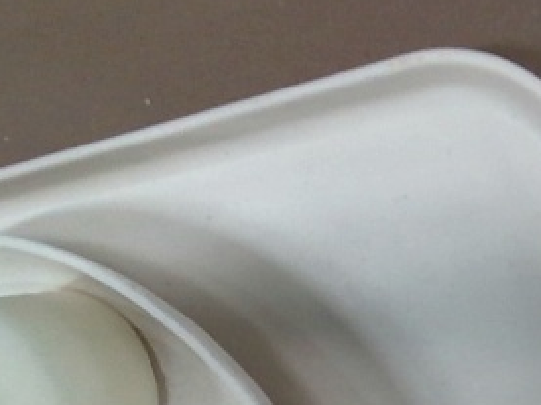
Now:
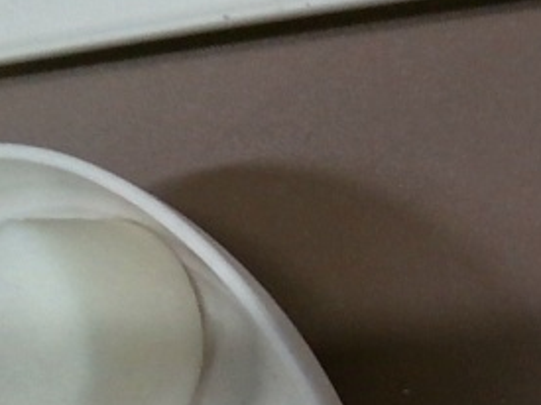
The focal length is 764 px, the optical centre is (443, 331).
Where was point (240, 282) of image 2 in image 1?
moved
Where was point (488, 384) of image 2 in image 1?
out of view
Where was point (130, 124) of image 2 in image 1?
out of view
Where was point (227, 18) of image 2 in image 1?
out of view
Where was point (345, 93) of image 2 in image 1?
out of view
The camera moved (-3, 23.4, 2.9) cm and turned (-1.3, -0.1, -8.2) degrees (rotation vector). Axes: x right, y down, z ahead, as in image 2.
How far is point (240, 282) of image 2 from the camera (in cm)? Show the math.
Match in image 1: it moved, so can't triangulate
Estimated depth: about 15.8 cm
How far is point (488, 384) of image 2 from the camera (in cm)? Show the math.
Match in image 1: out of view, so can't triangulate
Estimated depth: about 19.2 cm
